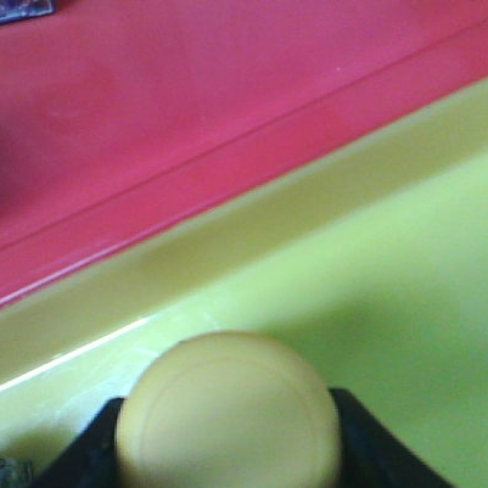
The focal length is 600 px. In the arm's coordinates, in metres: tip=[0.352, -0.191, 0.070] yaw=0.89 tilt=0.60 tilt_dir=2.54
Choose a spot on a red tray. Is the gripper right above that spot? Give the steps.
Red tray: at (142, 85)
Going straight down, the gripper lands at: (237, 442)
Gap right in the picture ≈ -0.030 m
Gap up in the picture ≈ 0.108 m
Picture right, in the arm's axes = (cos(yaw), sin(yaw)) = (cos(0.89), sin(0.89)) = (0.629, 0.777)
Picture up, in the arm's axes = (-sin(yaw), cos(yaw)) = (-0.777, 0.629)
Move = gap right × picture right + gap up × picture up = -0.030 × (0.629, 0.777) + 0.108 × (-0.777, 0.629) = (-0.103, 0.045) m
Target = tip + move = (0.352, -0.191) + (-0.103, 0.045) = (0.249, -0.146) m
Distance to move = √((-0.103)² + 0.045²) = 0.112 m
Lined up (within 0.02 m)? 0.112 ≥ 0.02, so no
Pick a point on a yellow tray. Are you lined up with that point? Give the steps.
Yellow tray: at (446, 244)
Going straight down, the gripper lands at: (237, 442)
Gap right in the picture ≈ 0.060 m
Gap up in the picture ≈ 0.053 m
Picture right, in the arm's axes = (cos(yaw), sin(yaw)) = (cos(0.89), sin(0.89)) = (0.629, 0.777)
Picture up, in the arm's axes = (-sin(yaw), cos(yaw)) = (-0.777, 0.629)
Move = gap right × picture right + gap up × picture up = 0.060 × (0.629, 0.777) + 0.053 × (-0.777, 0.629) = (-0.003, 0.080) m
Target = tip + move = (0.352, -0.191) + (-0.003, 0.080) = (0.349, -0.111) m
Distance to move = √((-0.003)² + 0.080²) = 0.080 m
Lined up (within 0.02 m)? 0.080 ≥ 0.02, so no
